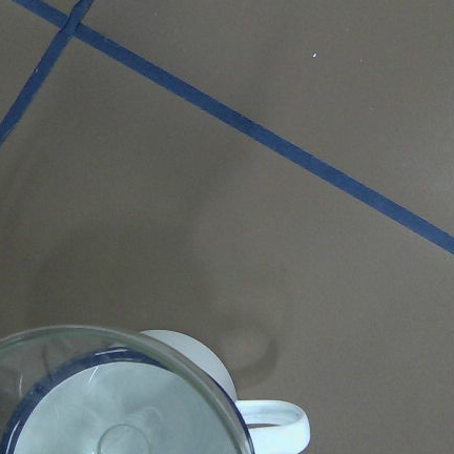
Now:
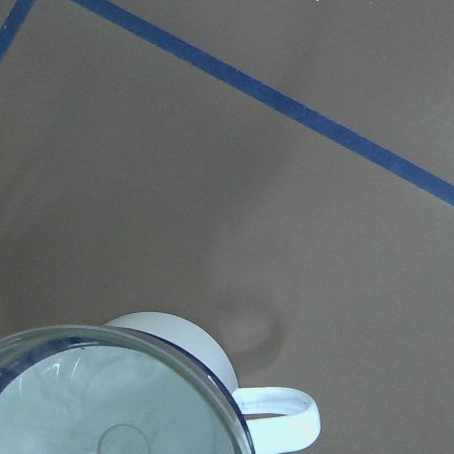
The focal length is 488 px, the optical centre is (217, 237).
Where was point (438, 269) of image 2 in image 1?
[416, 296]
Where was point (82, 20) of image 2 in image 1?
[105, 68]
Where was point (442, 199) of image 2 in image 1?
[420, 234]
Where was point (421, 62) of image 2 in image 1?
[404, 114]
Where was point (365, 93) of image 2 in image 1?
[354, 139]
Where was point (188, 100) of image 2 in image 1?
[198, 141]
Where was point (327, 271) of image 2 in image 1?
[318, 296]
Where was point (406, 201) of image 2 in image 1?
[388, 235]
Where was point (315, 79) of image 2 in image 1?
[310, 126]
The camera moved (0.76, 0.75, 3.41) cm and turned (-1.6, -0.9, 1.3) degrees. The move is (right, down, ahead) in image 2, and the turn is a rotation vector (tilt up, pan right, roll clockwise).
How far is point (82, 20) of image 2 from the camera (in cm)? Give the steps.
Same point in image 1: (105, 68)
Lens distortion: small
Corrected for the turn = (105, 68) rotated by (1.6, 0.9, -1.3) degrees = (108, 56)
Disparity in y = 56 - 20 = 36 px
Pixels from centre = 56 - 237 = -181 px
Depth = (focal length * move down - pixels from centre * move ahead) / disparity = (488 * 0.75 - (-181) * 3.41) / 36 = (366 - (-617.21)) / 36 = 983.21 / 36 = 27.3 cm
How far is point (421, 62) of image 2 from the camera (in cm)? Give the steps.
Same point in image 1: (404, 114)
Lens distortion: small
Corrected for the turn = (404, 114) rotated by (1.6, 0.9, -1.3) degrees = (411, 94)
Disparity in y = 94 - 62 = 32 px
Pixels from centre = 94 - 237 = -143 px
Depth = (focal length * move down - pixels from centre * move ahead) / disparity = (488 * 0.75 - (-143) * 3.41) / 32 = (366 - (-487.63)) / 32 = 853.63 / 32 = 26.7 cm
